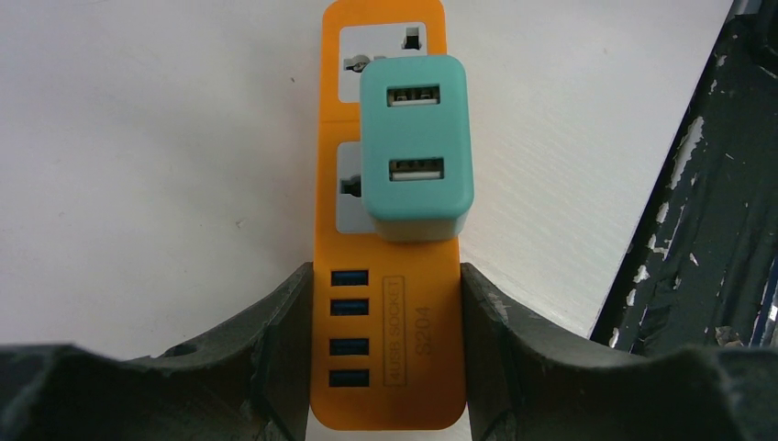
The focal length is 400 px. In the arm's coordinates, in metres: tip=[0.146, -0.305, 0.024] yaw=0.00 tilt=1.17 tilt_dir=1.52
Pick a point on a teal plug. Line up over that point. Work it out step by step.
Teal plug: pixel (416, 158)
Going straight down, the gripper lands at: (389, 271)
Error right in the image ≈ -0.001 m
Error up in the image ≈ 0.014 m
Image right, in the arm's axes = (cos(yaw), sin(yaw)) = (cos(0.00), sin(0.00)) = (1.000, 0.000)
Image up, in the arm's axes = (-sin(yaw), cos(yaw)) = (0.000, 1.000)
Move = error right * image right + error up * image up = -0.001 * (1.000, 0.000) + 0.014 * (0.000, 1.000) = (-0.001, 0.014) m
Goal = tip + move = (0.146, -0.305) + (-0.001, 0.014) = (0.145, -0.291) m
Length of the move = sqrt((-0.001)^2 + 0.014^2) = 0.014 m
Already lined up (within 0.02 m)? 0.014 < 0.02, so yes
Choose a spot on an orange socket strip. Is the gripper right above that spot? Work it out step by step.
Orange socket strip: pixel (409, 399)
Going straight down, the gripper lands at: (389, 271)
Error right in the image ≈ 0.004 m
Error up in the image ≈ -0.042 m
Image right, in the arm's axes = (cos(yaw), sin(yaw)) = (cos(0.00), sin(0.00)) = (1.000, 0.000)
Image up, in the arm's axes = (-sin(yaw), cos(yaw)) = (0.000, 1.000)
Move = error right * image right + error up * image up = 0.004 * (1.000, 0.000) + (-0.042) * (0.000, 1.000) = (0.004, -0.042) m
Goal = tip + move = (0.146, -0.305) + (0.004, -0.042) = (0.150, -0.347) m
Length of the move = sqrt(0.004^2 + (-0.042)^2) = 0.042 m
Lined up (within 0.02 m)? 0.042 >= 0.02, so no
